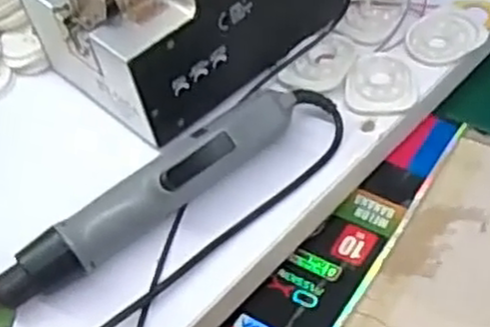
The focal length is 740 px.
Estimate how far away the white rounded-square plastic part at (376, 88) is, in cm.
52.1
